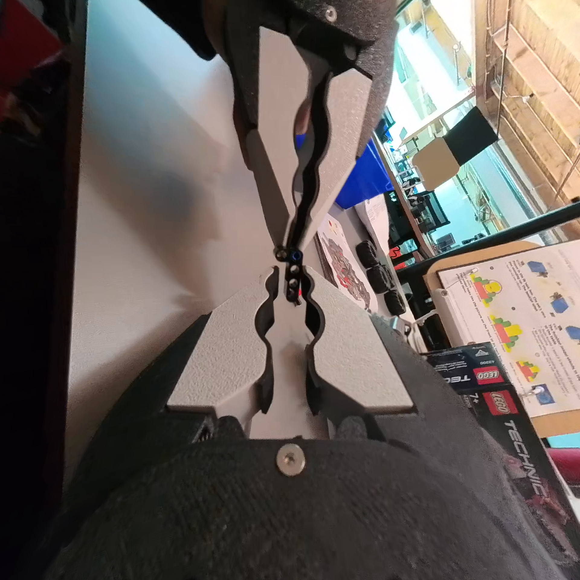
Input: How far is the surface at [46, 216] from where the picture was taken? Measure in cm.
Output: about 11.2 centimetres
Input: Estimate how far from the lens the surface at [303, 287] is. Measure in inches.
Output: about 4.9 inches
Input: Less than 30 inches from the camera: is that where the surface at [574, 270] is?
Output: yes
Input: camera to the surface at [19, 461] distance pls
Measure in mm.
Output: about 80 millimetres
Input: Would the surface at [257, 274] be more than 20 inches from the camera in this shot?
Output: no
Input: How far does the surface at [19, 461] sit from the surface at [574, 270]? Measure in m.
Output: about 0.748 metres
